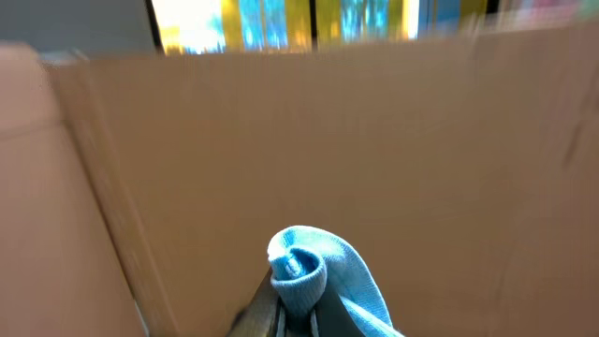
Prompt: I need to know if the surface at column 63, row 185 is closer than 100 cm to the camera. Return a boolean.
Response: True

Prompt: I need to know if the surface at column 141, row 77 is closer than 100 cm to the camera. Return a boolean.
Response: True

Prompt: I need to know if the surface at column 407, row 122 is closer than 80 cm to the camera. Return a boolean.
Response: True

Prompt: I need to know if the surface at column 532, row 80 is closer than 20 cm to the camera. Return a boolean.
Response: False

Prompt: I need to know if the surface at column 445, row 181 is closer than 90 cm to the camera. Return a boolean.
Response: True

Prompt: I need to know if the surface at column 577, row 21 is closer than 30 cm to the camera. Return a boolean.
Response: False

